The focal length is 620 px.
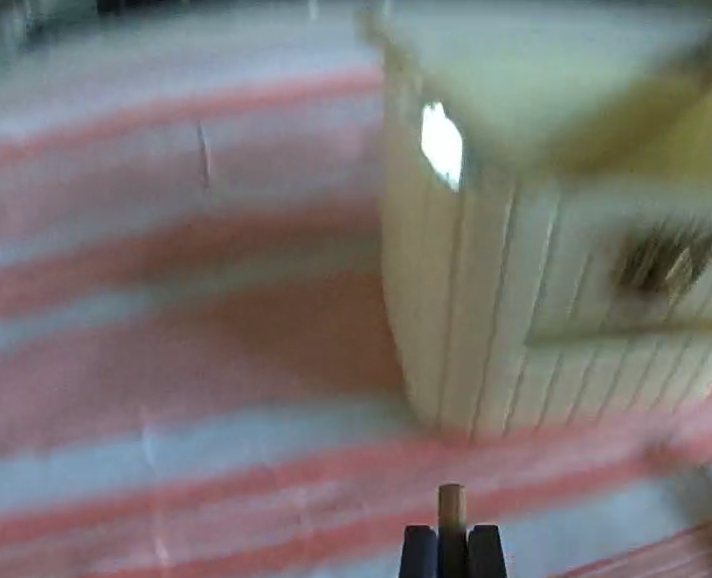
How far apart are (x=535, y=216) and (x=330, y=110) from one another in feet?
1.149

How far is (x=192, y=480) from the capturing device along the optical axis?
0.815 feet

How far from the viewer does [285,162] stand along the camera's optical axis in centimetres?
44.0

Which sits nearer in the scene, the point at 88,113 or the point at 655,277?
the point at 655,277

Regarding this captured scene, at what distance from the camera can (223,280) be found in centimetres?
34.3

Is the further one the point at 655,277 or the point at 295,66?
the point at 295,66

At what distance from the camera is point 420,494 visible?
0.789ft

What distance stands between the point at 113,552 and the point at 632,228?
0.230 m

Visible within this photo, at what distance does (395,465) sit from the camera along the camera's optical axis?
0.825 ft

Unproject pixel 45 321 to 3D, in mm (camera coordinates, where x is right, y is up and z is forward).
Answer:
(-180, -12, 327)

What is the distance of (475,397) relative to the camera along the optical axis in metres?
0.240

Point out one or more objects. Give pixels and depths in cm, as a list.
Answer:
- striped cloth (50, 527): 23.1 cm
- white ribbed basket (582, 286): 20.4 cm

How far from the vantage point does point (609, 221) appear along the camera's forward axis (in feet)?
0.609

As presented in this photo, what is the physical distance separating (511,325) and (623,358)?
2.29 inches

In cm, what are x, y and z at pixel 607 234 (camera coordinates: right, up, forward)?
(8.0, 2.0, 18.9)

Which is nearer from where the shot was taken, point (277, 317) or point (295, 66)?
point (277, 317)

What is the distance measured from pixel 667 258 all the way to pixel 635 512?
10.9 centimetres

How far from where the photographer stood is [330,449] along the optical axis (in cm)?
25.9
